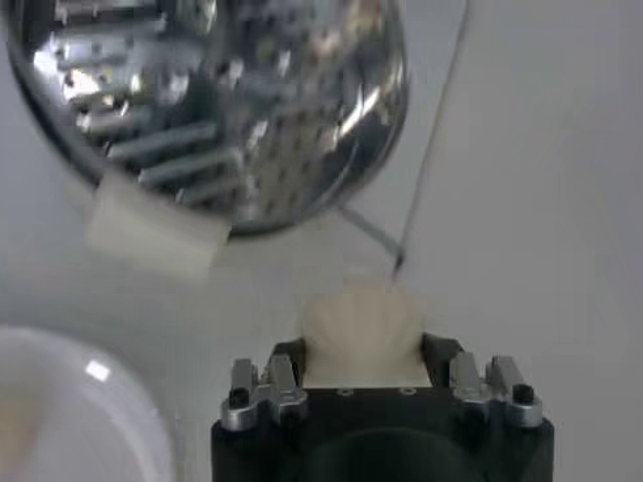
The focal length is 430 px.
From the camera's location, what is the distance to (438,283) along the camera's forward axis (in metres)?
0.644

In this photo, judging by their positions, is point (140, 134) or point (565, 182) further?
point (565, 182)

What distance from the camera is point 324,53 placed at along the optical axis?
414 mm

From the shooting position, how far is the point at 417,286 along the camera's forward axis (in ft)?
2.048

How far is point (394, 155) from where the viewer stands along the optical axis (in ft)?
2.108

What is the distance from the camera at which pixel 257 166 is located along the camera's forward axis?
383mm

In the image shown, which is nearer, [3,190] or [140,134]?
[140,134]

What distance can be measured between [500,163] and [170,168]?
23.09 inches

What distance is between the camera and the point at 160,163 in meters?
0.345

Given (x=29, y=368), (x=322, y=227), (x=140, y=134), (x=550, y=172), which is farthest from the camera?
(x=550, y=172)

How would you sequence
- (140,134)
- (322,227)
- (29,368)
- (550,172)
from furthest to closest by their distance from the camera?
(550,172) > (322,227) > (29,368) > (140,134)

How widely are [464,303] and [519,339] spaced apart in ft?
0.444

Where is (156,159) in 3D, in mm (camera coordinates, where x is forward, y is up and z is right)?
(344, 63, -128)

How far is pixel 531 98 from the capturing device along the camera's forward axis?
752 millimetres

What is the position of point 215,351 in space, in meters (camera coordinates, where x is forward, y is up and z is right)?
(0.489, -0.124, -0.118)

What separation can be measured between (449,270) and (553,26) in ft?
1.607

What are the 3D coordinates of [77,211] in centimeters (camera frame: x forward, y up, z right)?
(44.9, 2.9, -24.6)

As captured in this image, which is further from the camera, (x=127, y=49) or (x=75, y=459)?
(x=75, y=459)

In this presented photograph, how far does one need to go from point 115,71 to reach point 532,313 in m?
0.699

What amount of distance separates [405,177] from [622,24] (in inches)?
24.63

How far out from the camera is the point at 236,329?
0.503 metres

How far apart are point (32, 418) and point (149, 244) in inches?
9.76

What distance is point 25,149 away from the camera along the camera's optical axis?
0.437 meters
